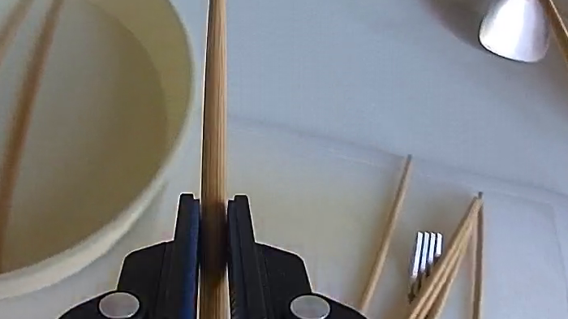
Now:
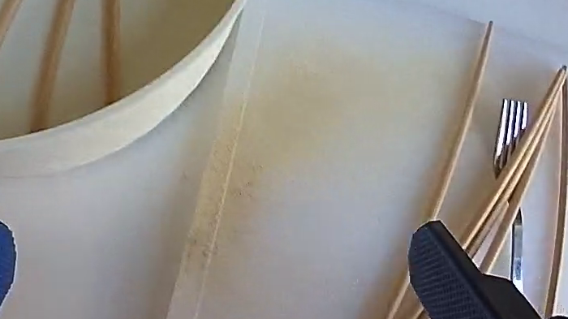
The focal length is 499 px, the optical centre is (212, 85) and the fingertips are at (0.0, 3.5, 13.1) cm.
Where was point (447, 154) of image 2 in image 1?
[363, 286]
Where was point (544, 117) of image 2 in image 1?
[457, 244]
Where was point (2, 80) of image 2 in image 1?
out of view
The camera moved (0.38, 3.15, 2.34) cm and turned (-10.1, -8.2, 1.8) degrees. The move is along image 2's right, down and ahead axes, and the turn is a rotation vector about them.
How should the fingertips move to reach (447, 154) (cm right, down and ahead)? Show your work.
Same point in image 1: (363, 286)
Lens distortion: too large to triangulate
Depth by eye ≈ 27.0 cm
Right of the camera ≈ 13.9 cm
Down from the camera ≈ 4.1 cm
Offset = (right, down, depth) - fingertips = (13.9, 4.1, 27.0) - (0.0, 3.5, 13.1) = (13.9, 0.6, 13.9) cm
Would closing now pinch that exact spot? no
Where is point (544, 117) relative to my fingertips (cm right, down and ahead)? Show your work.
Same point in image 1: (457, 244)
Lens distortion: too large to triangulate
Depth by eye ≈ 26.9 cm
Right of the camera ≈ 21.3 cm
Down from the camera ≈ 2.1 cm
Offset = (right, down, depth) - fingertips = (21.3, 2.1, 26.9) - (0.0, 3.5, 13.1) = (21.3, -1.4, 13.8) cm
Would closing now pinch that exact spot? no
